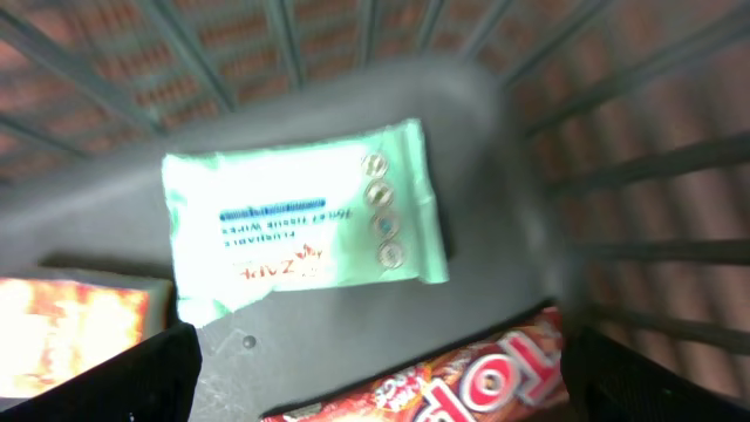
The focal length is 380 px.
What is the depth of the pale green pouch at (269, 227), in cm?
18.4
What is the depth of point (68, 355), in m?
0.160
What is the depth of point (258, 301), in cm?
19.8
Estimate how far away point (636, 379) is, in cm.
6.8
